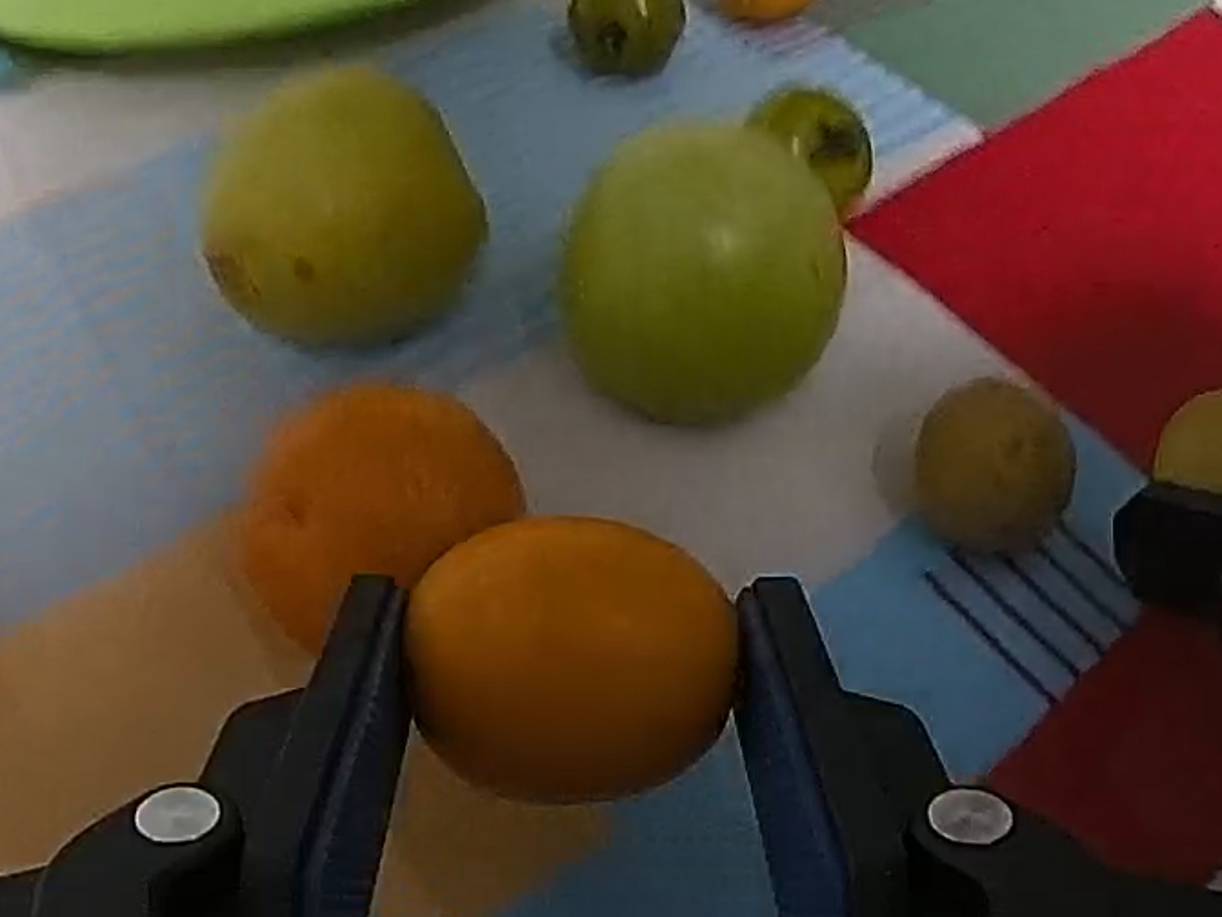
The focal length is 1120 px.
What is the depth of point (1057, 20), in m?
0.29
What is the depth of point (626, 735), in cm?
9.9
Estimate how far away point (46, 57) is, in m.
0.28
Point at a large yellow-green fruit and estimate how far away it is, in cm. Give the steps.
Location: (335, 208)
Endpoints: (273, 91), (395, 337)
Size in the image = √((395 - 273)² + (337 - 91)²) = 275 px
True size ≈ 4.7 cm
Depth = focal length × true size / size in the image = 1120 × 4.7 / 275 = 19.1 cm
